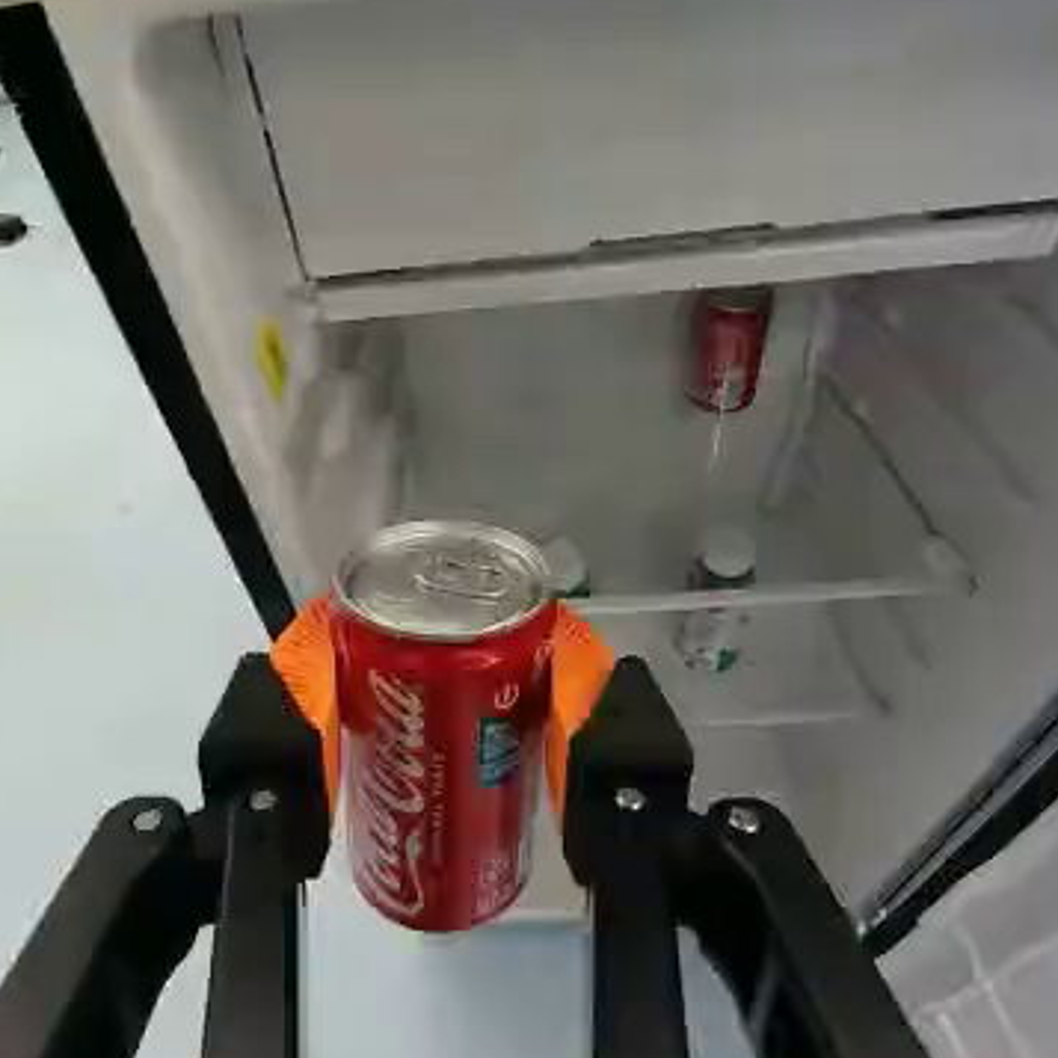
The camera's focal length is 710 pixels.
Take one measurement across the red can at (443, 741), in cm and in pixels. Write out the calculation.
Physical size: about 9.9 cm
Endpoints: (443, 523), (443, 929)
Size in pixels = 929 - 523 = 406 px
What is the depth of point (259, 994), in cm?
9.5
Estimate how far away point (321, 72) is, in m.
0.257
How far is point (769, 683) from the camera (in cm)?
62.6
